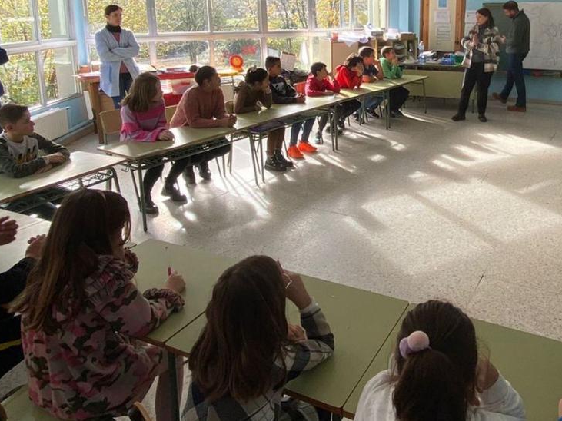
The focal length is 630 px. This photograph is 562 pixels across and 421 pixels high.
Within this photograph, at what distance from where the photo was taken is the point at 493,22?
8.16 meters

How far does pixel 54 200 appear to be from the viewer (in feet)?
11.8

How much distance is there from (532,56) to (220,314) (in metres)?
8.65

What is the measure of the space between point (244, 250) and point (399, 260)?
96 centimetres

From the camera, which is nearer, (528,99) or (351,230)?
(351,230)

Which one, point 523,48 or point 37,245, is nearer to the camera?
point 37,245

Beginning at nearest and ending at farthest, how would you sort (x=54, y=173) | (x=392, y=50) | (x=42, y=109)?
(x=54, y=173) → (x=42, y=109) → (x=392, y=50)

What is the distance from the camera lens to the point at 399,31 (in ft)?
32.0

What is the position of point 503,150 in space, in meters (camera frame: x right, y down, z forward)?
(2.27, -0.61, 6.39)

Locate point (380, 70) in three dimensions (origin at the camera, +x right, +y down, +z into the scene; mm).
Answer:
(1253, -1773, 7911)

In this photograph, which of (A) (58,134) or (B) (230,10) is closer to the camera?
(A) (58,134)

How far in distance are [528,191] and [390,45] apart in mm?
4526

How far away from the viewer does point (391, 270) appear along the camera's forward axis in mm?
3637

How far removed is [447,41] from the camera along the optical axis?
9.52 metres

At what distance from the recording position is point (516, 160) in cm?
597

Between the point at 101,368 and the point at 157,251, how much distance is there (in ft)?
2.62

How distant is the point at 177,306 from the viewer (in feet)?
6.46

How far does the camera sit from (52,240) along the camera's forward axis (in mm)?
1634

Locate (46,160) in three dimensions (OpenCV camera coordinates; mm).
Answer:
(-1331, -286, 3566)

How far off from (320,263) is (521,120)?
5.15 meters

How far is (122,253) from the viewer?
1888 mm

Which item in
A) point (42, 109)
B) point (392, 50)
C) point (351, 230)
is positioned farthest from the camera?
point (392, 50)

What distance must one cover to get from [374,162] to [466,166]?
0.85 meters
